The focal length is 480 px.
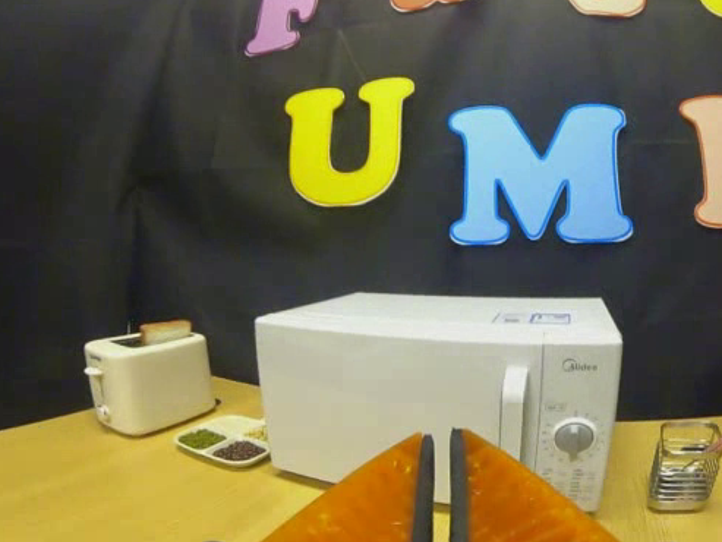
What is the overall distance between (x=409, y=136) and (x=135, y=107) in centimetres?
79.7

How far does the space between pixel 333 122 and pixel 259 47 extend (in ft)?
1.254

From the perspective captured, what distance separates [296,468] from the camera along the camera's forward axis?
55.6 centimetres

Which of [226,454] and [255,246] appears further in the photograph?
[255,246]

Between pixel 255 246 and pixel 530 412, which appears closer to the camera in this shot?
pixel 530 412

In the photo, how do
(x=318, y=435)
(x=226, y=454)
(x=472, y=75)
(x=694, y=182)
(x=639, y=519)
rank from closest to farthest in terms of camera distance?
(x=639, y=519), (x=318, y=435), (x=226, y=454), (x=694, y=182), (x=472, y=75)

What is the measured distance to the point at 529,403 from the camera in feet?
1.362

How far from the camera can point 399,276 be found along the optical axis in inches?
37.23

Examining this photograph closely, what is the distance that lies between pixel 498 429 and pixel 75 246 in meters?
1.078

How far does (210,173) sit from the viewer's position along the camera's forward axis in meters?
1.138

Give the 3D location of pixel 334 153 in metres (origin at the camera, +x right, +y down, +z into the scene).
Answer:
(-0.063, -0.292, 1.019)

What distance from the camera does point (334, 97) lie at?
1032 mm

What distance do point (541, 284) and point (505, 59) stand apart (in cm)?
54.3

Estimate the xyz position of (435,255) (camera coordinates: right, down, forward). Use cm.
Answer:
(14.3, -3.4, 91.7)

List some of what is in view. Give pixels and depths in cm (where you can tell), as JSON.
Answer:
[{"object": "small white dish", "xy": [224, 443], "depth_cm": 67.9}, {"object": "cream toaster", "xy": [147, 381], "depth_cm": 71.5}, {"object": "white microwave", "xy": [438, 388], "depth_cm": 45.5}, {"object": "round dial", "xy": [576, 437], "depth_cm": 39.1}, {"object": "vertical handle", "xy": [514, 412], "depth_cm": 40.4}, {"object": "wooden table", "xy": [85, 520]}]

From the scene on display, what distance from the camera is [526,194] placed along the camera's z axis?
848 millimetres

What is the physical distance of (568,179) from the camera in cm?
81.6

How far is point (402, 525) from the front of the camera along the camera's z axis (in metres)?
0.093
